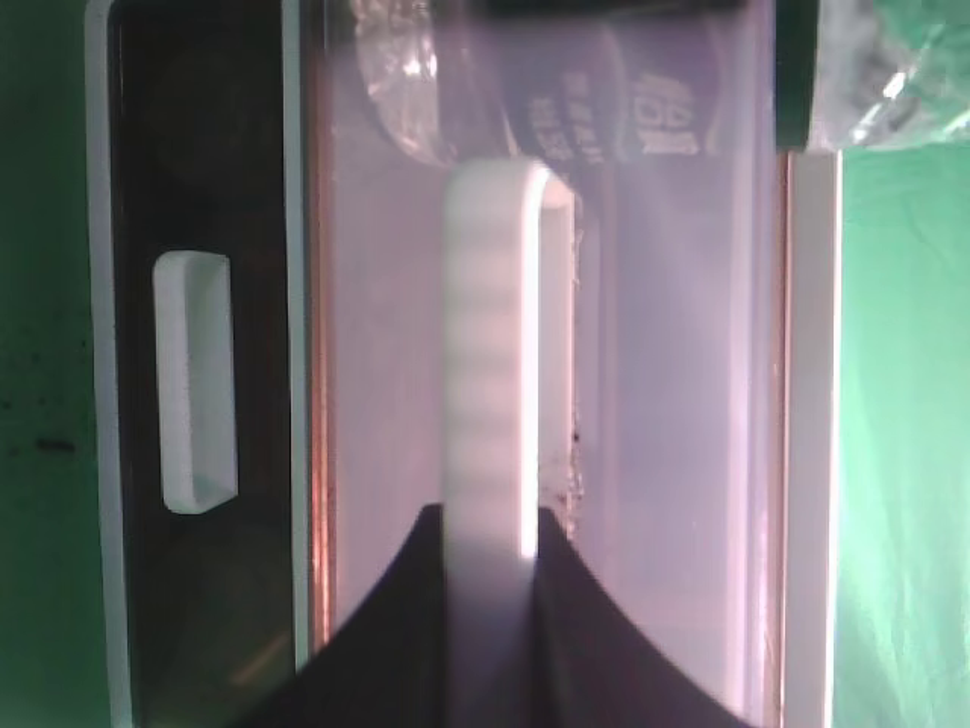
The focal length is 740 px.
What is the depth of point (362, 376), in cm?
29.9
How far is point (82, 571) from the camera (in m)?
0.309
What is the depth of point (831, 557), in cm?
24.7
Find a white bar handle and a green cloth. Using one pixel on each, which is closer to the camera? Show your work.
White bar handle: at (193, 314), depth ≈ 28.7 cm
Green cloth: at (904, 530), depth ≈ 44.8 cm
Compare the depths: 28.7 < 44.8
Answer: white bar handle
